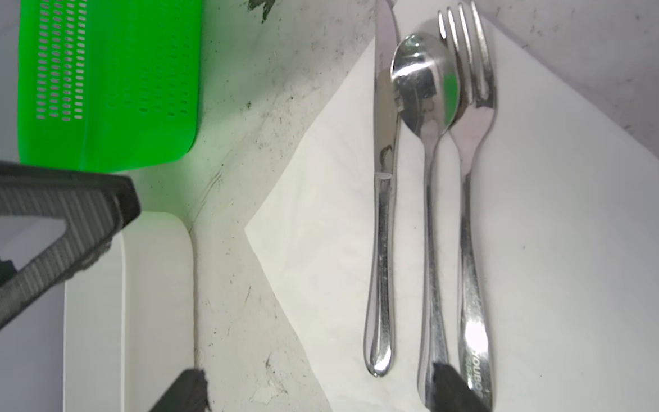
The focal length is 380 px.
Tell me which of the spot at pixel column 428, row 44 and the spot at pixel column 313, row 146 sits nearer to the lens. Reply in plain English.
the spot at pixel column 428, row 44
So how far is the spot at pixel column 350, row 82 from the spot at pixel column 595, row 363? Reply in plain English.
My estimate is 0.162 m.
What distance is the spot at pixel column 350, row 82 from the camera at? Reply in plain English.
Estimated at 0.215 m.
